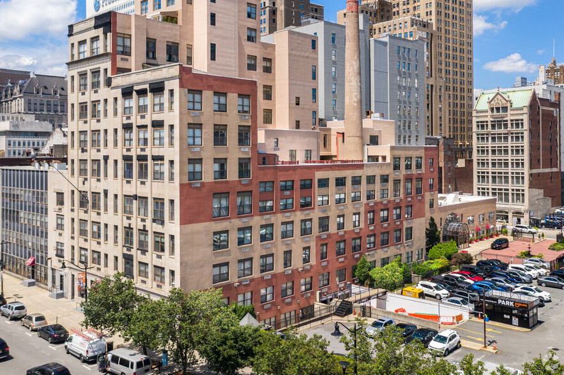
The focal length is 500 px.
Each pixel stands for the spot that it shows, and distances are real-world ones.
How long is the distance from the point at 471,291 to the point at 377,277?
42.4ft

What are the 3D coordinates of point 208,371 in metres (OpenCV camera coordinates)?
(-6.83, 17.13, 46.94)

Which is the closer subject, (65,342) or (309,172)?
(65,342)

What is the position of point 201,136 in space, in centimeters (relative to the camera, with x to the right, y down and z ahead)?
(-879, -555, 5516)

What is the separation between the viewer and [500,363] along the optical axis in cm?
4741

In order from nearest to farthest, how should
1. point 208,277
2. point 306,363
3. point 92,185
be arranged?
1. point 306,363
2. point 208,277
3. point 92,185

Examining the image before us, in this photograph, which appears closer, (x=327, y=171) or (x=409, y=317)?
(x=409, y=317)

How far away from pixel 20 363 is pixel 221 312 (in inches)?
815

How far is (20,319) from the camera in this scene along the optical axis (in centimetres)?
6225

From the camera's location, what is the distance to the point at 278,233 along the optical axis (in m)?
62.9

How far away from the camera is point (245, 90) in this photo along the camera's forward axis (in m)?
59.6

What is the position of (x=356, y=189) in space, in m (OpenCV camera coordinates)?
(10.89, 0.33, 74.19)

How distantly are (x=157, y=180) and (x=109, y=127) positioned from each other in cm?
1308

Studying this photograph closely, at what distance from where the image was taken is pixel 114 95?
62.7 m

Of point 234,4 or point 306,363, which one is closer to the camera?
point 306,363

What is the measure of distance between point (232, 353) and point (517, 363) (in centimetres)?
2757

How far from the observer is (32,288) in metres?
76.9

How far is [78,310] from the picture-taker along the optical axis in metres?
65.1

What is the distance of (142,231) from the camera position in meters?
58.2

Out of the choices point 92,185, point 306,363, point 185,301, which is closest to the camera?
point 306,363

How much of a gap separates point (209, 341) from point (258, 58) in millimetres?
48543

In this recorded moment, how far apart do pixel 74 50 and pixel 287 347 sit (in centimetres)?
5464

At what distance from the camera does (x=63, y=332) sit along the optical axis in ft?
177
